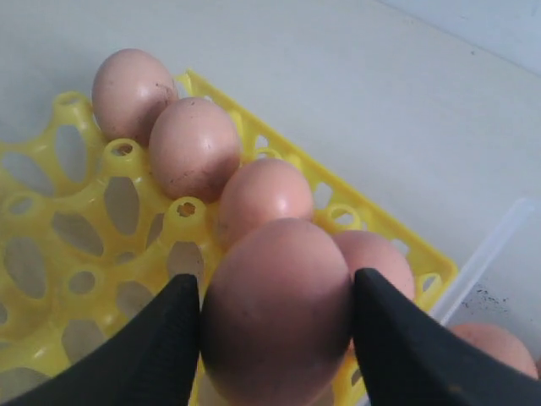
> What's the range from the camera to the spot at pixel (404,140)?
0.285 m.
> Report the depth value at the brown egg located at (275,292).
0.099 m.
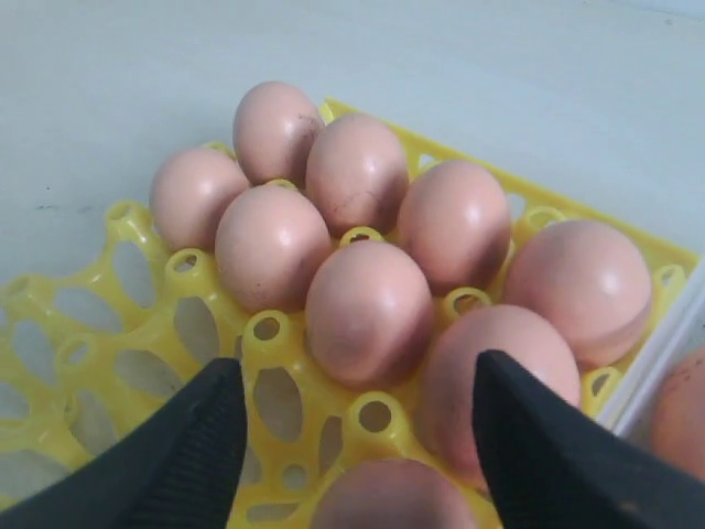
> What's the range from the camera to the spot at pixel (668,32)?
0.349 m.
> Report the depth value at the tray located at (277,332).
0.181 m.
